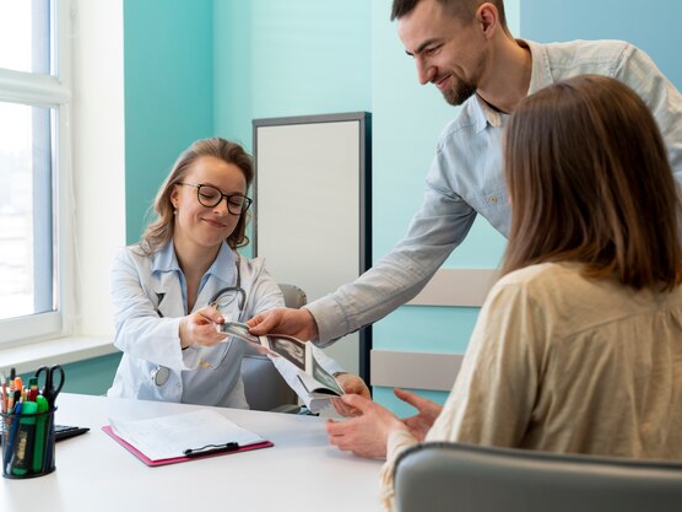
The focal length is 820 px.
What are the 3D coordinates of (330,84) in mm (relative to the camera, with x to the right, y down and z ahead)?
(-49, -809, 3845)

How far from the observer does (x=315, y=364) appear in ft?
5.68

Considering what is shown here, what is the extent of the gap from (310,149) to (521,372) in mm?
2713

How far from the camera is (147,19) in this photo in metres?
3.54

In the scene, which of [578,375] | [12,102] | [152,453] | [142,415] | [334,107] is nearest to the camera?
[578,375]

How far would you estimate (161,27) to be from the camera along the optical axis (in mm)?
3644

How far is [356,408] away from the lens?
1.64 metres

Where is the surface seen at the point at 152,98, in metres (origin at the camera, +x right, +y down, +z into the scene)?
(-0.83, -0.69, 3.60)

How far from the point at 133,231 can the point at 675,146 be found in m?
2.33

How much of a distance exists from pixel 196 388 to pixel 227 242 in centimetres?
47

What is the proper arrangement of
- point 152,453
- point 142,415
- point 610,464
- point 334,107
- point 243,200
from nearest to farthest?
point 610,464 → point 152,453 → point 142,415 → point 243,200 → point 334,107

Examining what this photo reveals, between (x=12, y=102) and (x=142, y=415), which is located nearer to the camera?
(x=142, y=415)

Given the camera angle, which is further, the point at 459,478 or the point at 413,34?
the point at 413,34

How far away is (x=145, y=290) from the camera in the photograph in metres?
2.29

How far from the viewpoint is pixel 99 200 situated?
11.4 ft

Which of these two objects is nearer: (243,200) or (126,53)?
(243,200)

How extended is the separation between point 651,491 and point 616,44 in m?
1.47

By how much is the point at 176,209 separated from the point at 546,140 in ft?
5.14

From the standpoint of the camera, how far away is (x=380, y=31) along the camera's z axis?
3.33m

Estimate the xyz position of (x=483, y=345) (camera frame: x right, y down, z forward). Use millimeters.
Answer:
(169, 106, 968)

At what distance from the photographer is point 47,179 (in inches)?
135

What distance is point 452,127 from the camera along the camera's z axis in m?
2.17

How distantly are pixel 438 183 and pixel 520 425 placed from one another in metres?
1.30
